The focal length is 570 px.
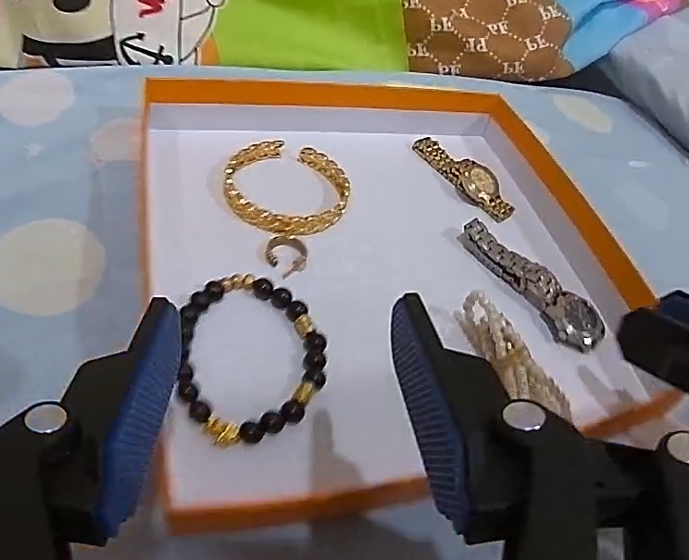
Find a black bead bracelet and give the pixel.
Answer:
[256, 365]

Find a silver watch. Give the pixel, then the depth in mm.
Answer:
[538,286], 250 mm

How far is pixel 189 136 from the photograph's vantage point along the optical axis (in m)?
0.272

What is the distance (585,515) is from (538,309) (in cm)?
19.7

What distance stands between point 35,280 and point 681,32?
1.969 ft

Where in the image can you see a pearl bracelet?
(510, 355)

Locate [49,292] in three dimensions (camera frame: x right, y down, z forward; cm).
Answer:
(-11.2, 0.9, 19.8)

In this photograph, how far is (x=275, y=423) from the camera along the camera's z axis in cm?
18.6

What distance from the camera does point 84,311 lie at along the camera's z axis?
198mm

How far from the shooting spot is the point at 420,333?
0.352 ft

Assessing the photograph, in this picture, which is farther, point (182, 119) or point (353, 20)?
point (353, 20)

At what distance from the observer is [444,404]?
0.089m

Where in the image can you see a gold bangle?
(288, 184)

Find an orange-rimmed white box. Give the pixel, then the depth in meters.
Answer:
[330, 92], 0.287 meters

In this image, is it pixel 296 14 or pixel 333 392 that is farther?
pixel 296 14

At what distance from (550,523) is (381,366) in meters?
0.153

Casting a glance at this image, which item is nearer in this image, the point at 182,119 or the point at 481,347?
the point at 481,347

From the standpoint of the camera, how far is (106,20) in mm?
314

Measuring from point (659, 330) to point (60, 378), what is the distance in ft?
0.642

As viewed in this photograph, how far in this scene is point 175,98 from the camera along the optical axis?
26.3 cm

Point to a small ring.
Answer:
(290, 258)

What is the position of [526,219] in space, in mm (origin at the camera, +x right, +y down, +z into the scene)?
(98, -29, 294)

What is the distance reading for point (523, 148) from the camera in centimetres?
30.6
